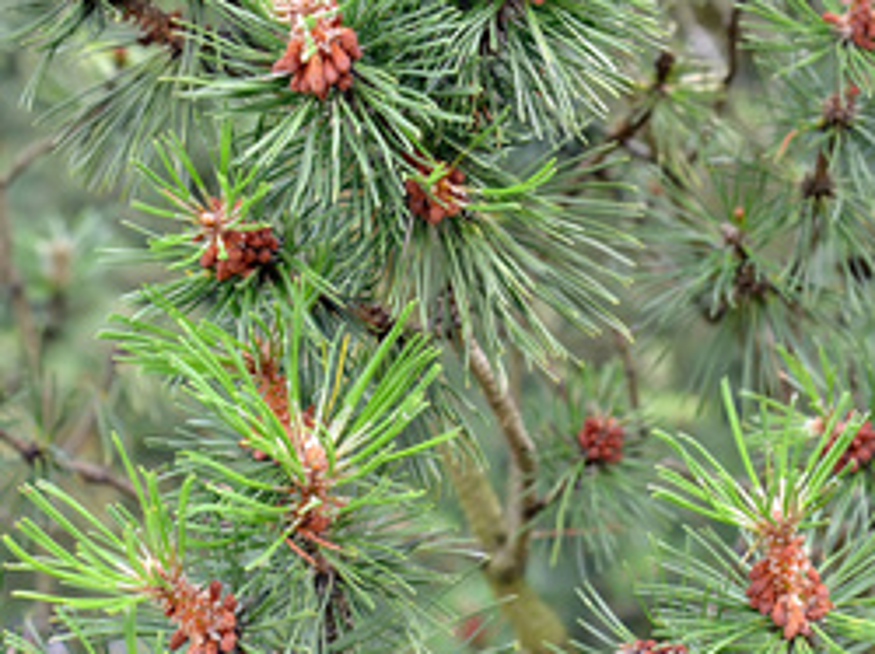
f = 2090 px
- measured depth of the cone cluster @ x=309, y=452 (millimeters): 577
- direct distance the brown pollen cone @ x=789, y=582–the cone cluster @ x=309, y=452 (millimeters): 151
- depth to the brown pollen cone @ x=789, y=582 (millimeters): 623
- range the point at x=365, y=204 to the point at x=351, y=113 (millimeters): 34
